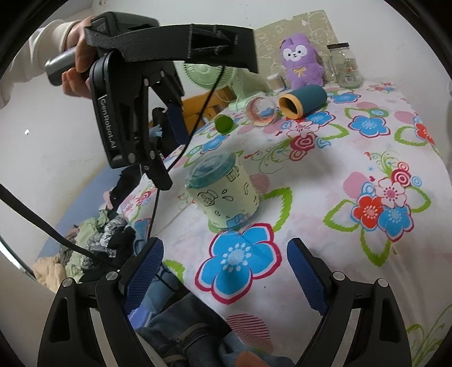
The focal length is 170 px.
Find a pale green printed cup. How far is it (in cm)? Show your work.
Pixel: (223, 195)
Edges: (199, 205), (247, 174)
Size in the image = √((247 − 199)² + (205 − 174)²) = 57 px
Physical size ≈ 5.9 cm
Depth = focal length × physical size ÷ size in the image = 170 × 5.9 ÷ 57 = 17.6 cm
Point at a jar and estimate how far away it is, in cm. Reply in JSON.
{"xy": [345, 66], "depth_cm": 29.8}
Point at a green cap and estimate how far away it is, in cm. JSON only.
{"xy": [224, 124], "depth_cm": 45.6}
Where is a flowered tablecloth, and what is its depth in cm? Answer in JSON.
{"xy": [325, 181], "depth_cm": 17.8}
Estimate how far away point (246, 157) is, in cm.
30.8
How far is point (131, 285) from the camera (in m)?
0.065
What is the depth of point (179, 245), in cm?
22.1
